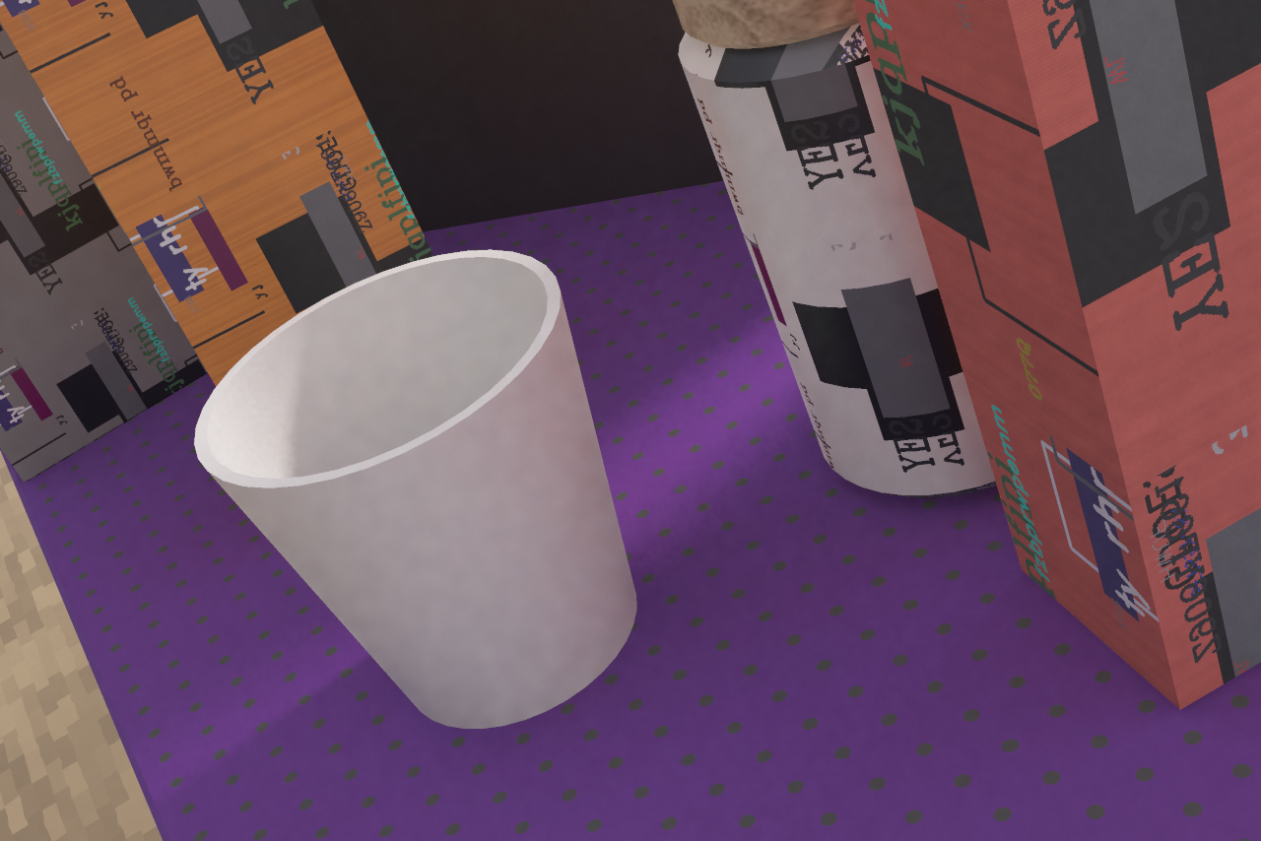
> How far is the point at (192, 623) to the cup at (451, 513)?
156 mm
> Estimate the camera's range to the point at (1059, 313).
278 mm
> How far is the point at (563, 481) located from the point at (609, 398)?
129 mm
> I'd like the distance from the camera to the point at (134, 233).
425 mm
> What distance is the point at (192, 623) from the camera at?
465 mm
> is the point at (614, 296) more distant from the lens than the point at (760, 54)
Yes
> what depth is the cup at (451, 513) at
340 mm
